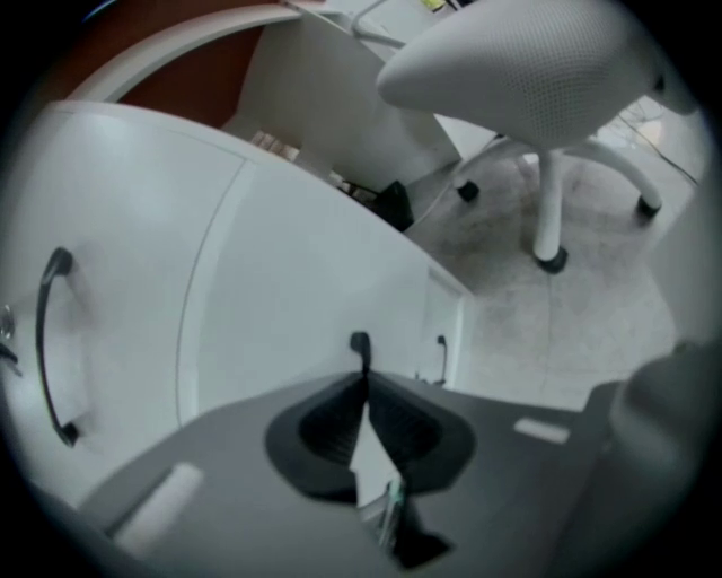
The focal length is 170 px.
hey which is further back, the point at x=255, y=244 or the point at x=398, y=136
point at x=398, y=136
Does the point at x=460, y=151 appear deeper in the image than the point at x=466, y=178? Reply YES or NO.
YES
Which has the larger distance to the camera, the point at x=243, y=346 or the point at x=350, y=176?
point at x=350, y=176
